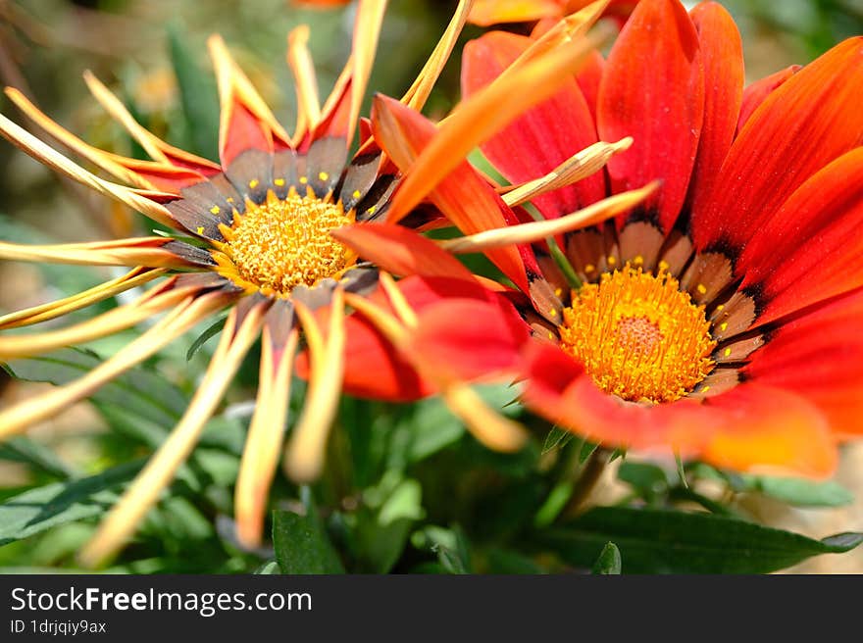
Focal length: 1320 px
- farther from camera (the orange flower disc at (638, 335) vs the striped petal at (175, 442)): the orange flower disc
- the narrow green leaf at (783, 488) camera range: 21.6 cm
- range to the spot at pixel (825, 298): 16.7 cm
- the red petal at (452, 188) distance to camera: 15.6 cm
- measured depth of the spot at pixel (579, 283): 19.0 cm
- depth at the spot at pixel (209, 186): 18.6 cm
